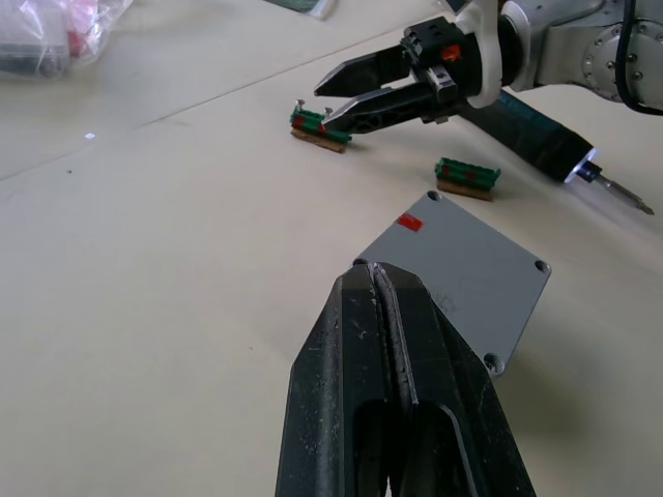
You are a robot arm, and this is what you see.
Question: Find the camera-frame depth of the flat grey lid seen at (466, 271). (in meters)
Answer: 0.185

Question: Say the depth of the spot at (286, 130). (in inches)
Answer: 12.5

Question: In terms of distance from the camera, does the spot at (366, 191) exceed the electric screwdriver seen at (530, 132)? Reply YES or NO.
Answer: NO

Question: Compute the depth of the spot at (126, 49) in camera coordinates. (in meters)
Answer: 0.339

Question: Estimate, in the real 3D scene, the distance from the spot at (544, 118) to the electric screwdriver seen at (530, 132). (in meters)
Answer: 0.015

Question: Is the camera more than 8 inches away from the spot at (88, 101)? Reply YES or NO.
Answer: YES

